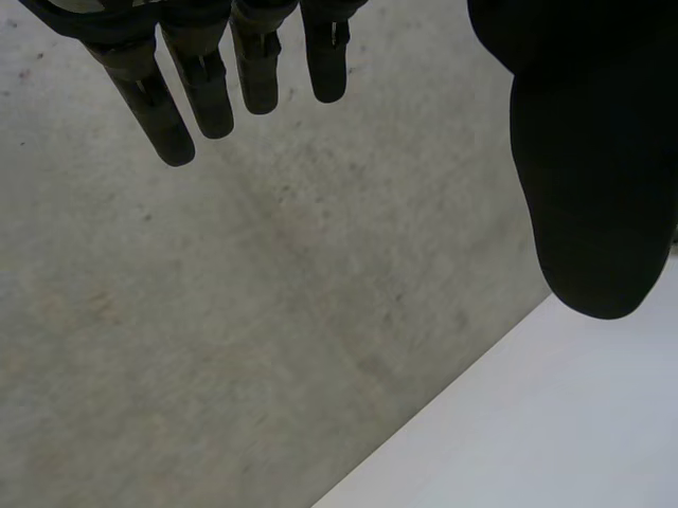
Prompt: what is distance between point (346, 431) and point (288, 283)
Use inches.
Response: ~9.7in.

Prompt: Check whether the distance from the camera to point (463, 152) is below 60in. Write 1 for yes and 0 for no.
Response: 1

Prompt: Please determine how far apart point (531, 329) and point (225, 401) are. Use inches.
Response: ~19.6in.

